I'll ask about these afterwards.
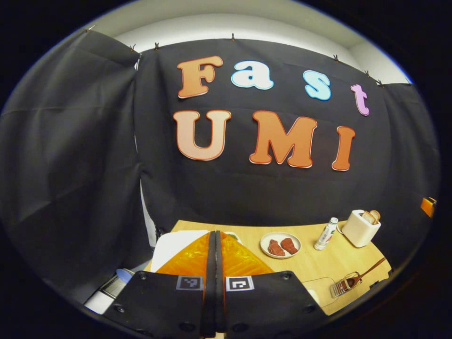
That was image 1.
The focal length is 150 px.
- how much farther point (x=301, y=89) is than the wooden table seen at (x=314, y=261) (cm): 15.7
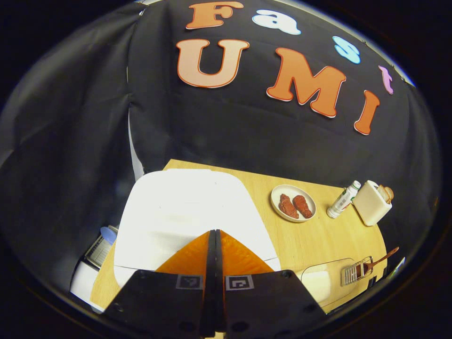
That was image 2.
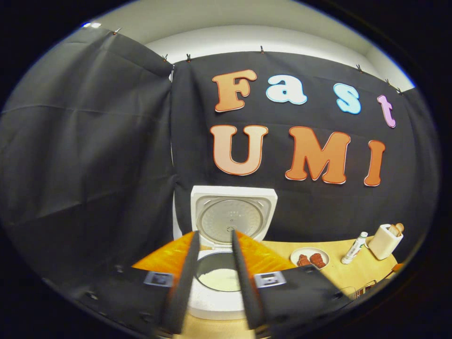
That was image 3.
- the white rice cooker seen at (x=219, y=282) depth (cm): 36.1
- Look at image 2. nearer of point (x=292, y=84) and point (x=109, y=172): point (x=292, y=84)
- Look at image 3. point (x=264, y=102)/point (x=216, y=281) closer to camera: point (x=216, y=281)
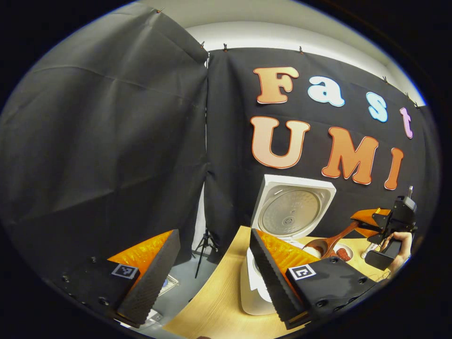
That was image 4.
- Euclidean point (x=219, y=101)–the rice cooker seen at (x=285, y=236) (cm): 92.9
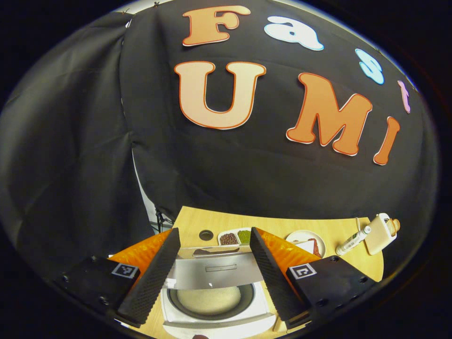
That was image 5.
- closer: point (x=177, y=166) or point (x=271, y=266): point (x=271, y=266)
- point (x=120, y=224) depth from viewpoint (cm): 62.7
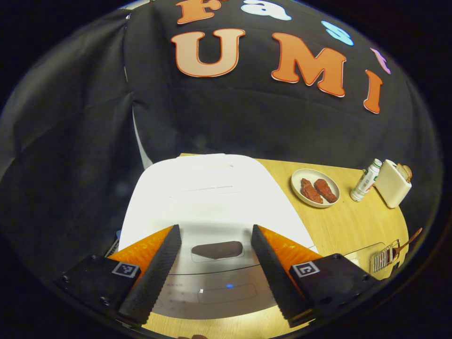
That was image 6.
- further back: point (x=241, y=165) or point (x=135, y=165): point (x=135, y=165)
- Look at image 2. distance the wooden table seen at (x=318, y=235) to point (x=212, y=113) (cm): 72.1
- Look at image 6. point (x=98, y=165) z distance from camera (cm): 50.3
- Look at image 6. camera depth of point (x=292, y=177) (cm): 50.1
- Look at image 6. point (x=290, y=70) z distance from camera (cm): 43.2
